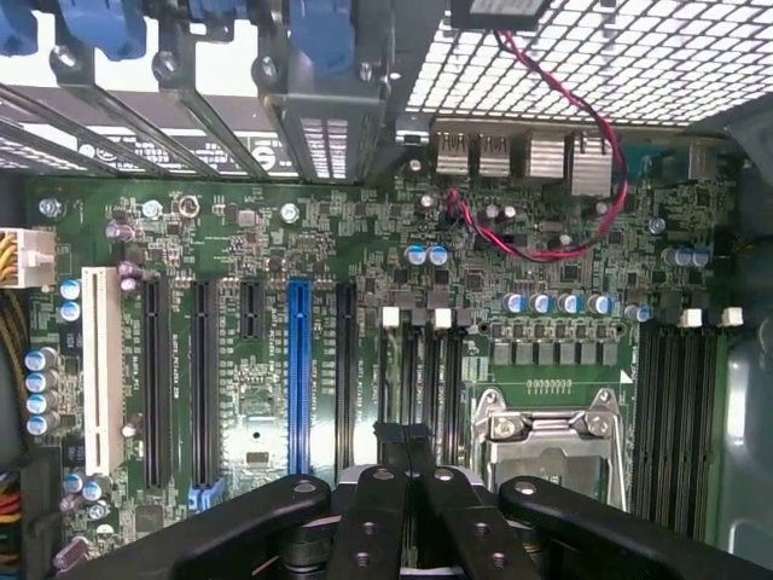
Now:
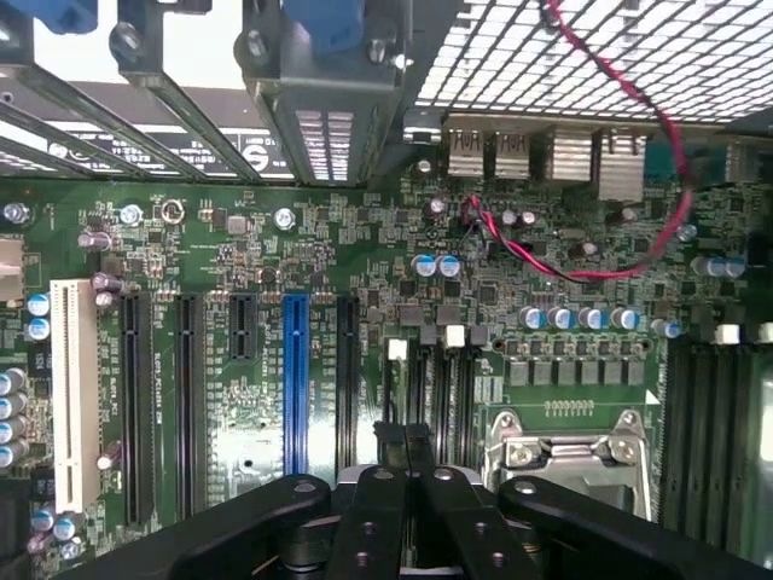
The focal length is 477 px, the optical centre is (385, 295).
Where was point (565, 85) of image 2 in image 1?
[535, 94]
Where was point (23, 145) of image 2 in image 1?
[62, 147]
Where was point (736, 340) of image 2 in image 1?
[699, 323]
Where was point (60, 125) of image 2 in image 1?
[97, 129]
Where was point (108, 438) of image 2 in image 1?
[130, 410]
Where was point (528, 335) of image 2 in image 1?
[511, 319]
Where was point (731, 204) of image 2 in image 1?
[698, 200]
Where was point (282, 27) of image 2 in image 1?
[289, 53]
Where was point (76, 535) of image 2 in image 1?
[102, 498]
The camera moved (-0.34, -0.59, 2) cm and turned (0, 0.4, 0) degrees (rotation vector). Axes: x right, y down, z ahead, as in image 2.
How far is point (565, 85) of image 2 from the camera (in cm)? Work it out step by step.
In image 1: (535, 94)
Lens distortion: small
Corrected for the turn = (535, 94) rotated by (0, -0.4, 0) degrees = (531, 94)
Shift in x = 531 − 565 = -34 px
Pixels from centre = 531 − 385 = 146 px
Depth = (focal length × move right − pixels from centre × move ahead) / shift = (477 × (-0.34) − 146 × 2) / (-34) = (-162.18 − 292) / (-34) = -454.18 / (-34) = 13.4 cm
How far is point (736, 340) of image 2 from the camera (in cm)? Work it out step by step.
In image 1: (699, 323)
Lens distortion: small
Corrected for the turn = (699, 323) rotated by (0, -0.4, 0) degrees = (694, 323)
Shift in x = 694 − 736 = -42 px
Pixels from centre = 694 − 385 = 309 px
Depth = (focal length × move right − pixels from centre × move ahead) / shift = (477 × (-0.34) − 309 × 2) / (-42) = (-162.18 − 618) / (-42) = -780.18 / (-42) = 18.6 cm
